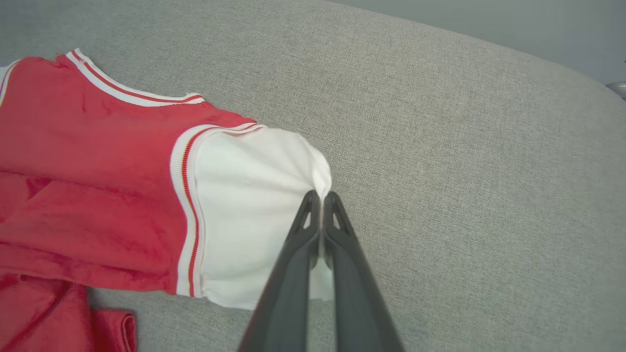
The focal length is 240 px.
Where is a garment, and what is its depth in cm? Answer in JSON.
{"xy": [155, 186], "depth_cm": 15.9}
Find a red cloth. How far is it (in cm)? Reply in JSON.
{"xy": [94, 218], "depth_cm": 17.4}
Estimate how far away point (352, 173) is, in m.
0.205
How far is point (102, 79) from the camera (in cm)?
22.8
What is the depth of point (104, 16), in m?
0.257
